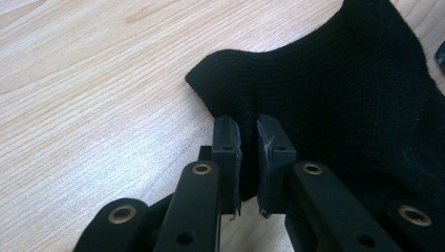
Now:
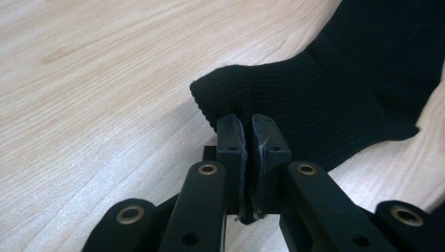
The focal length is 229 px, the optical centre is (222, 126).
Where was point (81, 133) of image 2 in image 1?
[173, 97]
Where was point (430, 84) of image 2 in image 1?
out of view
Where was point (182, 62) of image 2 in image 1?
[277, 23]
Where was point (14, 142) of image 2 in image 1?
[106, 103]
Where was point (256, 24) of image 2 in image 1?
out of view
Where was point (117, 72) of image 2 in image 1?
[206, 33]
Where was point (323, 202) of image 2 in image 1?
on the gripper
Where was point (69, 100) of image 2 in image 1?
[158, 61]
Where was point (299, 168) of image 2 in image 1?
on the gripper
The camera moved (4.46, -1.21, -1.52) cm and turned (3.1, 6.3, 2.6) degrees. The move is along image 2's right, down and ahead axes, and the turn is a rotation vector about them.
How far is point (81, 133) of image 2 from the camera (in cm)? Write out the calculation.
In image 1: (173, 97)
Lens distortion: small
With the camera's turn undone = (173, 97) rotated by (-3.1, -6.3, -2.6) degrees = (145, 112)
Shift in x = 145 - 81 = 64 px
Pixels from centre = 145 - 222 = -77 px
Depth = (focal length × move right - pixels from centre × move ahead) / shift = (229 × 4.46 - (-77) × (-1.52)) / 64 = (1021.34 - 117.04) / 64 = 904.3 / 64 = 14.1 cm
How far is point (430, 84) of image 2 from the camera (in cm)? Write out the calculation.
In image 1: out of view, so can't triangulate
Depth by eye ≈ 16.2 cm
